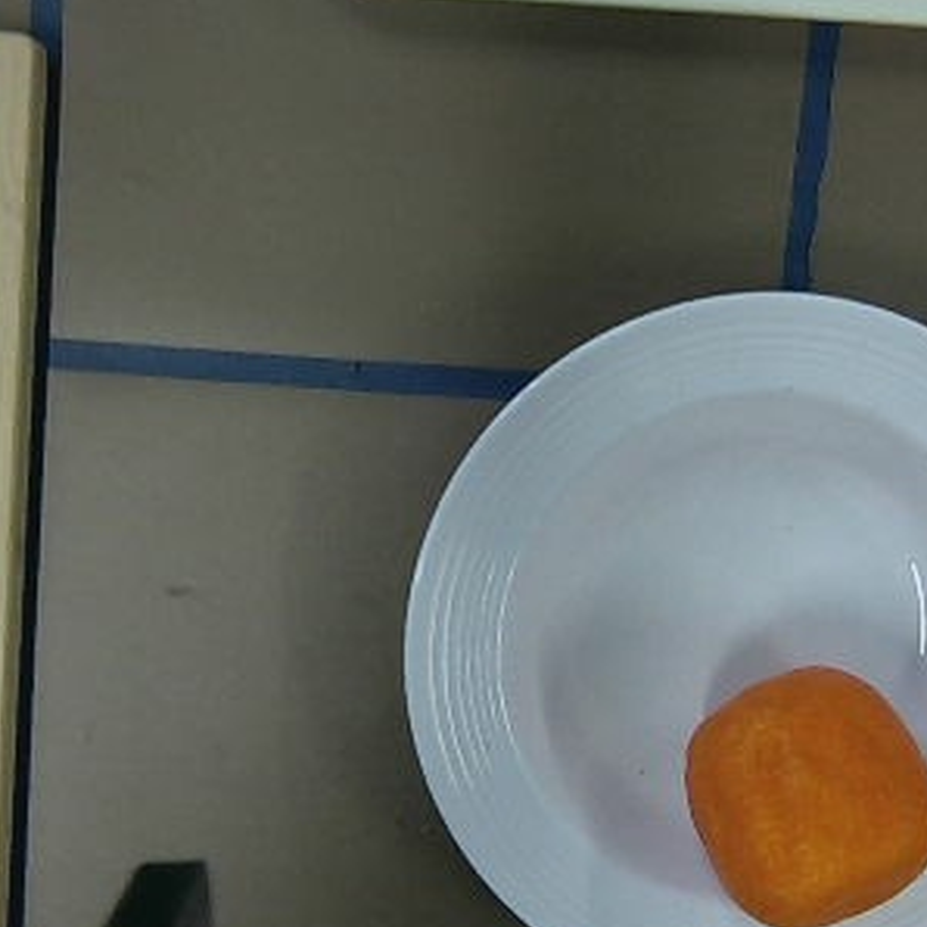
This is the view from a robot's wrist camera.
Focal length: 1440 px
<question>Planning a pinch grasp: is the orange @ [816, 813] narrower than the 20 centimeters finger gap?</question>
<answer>Yes.</answer>
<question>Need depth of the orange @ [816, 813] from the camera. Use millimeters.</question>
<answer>411</answer>
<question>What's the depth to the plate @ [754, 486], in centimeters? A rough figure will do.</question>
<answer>46</answer>
